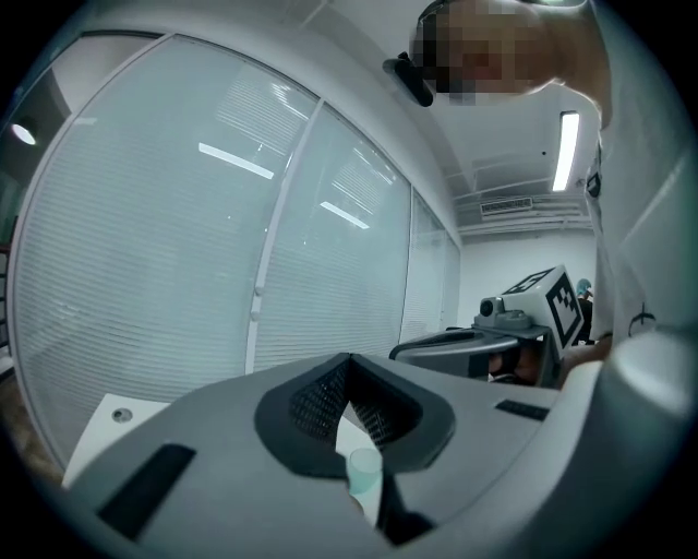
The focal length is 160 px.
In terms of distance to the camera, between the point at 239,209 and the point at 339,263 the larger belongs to the point at 339,263.
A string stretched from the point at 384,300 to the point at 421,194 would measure 1207 millimetres.
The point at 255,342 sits 550 millimetres from the camera.
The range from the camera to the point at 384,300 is 1078 millimetres.
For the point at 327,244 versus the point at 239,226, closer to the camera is the point at 239,226.
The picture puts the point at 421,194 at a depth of 1509 millimetres.
